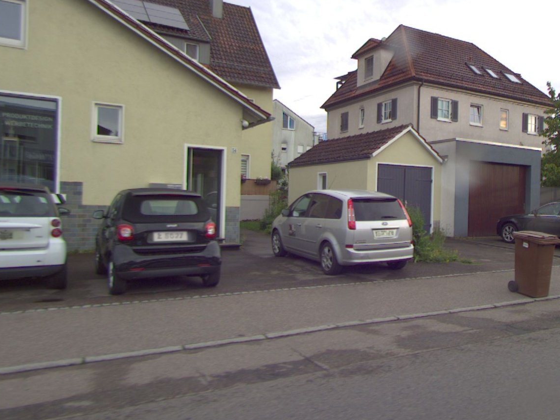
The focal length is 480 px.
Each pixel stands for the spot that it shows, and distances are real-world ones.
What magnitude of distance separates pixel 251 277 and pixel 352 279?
1.80 meters

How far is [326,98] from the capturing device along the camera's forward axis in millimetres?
32973

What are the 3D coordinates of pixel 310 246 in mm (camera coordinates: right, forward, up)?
(651, 9890, -715)

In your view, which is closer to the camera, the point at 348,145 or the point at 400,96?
the point at 348,145

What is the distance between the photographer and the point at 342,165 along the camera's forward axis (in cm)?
1613

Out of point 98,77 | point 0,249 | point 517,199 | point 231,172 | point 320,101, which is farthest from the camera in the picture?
point 320,101

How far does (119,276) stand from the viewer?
7549 millimetres

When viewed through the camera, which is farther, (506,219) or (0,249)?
(506,219)

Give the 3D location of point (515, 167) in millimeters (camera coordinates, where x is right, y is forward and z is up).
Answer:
(8917, 17149, 1518)

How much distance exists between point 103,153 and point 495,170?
12.8 metres

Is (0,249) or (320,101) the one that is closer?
(0,249)

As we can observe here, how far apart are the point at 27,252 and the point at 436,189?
487 inches

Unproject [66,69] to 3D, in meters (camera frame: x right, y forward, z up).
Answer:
(-4.74, 11.70, 3.07)

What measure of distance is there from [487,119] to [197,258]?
936 inches

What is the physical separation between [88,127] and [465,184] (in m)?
11.5

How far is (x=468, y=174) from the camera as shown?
16242mm

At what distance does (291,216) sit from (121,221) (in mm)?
4109

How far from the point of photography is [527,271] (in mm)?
7768

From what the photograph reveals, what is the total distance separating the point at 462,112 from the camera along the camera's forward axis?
25955 mm

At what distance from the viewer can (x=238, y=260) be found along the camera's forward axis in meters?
10.6

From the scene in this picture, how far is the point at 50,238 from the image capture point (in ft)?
25.9

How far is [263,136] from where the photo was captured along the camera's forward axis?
25118mm

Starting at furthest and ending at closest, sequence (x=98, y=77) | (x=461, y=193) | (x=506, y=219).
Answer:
(x=461, y=193) > (x=506, y=219) > (x=98, y=77)
